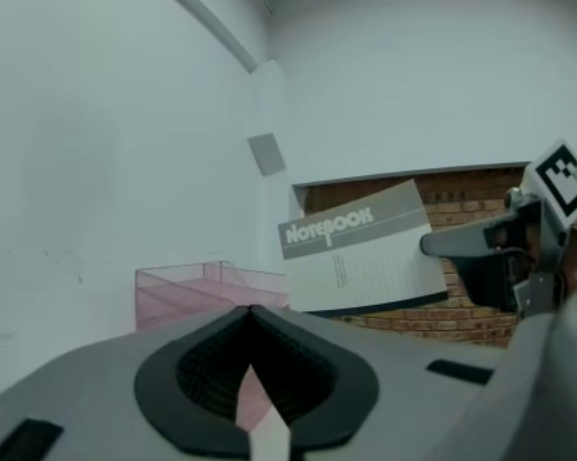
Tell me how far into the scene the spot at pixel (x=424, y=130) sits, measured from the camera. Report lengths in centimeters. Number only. 80.6
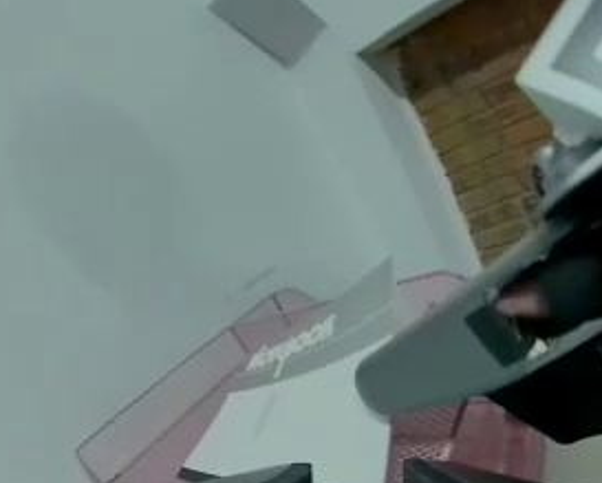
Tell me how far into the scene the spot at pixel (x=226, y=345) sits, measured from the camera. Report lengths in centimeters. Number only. 40.4
